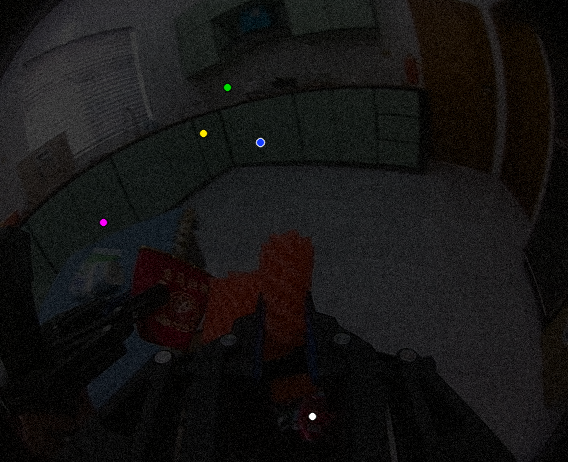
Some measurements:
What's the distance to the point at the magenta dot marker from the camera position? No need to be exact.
1.3 m.
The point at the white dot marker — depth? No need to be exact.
0.4 m.
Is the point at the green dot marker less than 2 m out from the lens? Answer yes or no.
No.
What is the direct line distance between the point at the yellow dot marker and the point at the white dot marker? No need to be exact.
2.4 m.
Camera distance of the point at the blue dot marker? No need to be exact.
2.2 m.
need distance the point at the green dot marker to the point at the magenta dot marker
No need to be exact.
2.3 m.
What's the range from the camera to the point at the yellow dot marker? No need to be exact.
2.0 m.
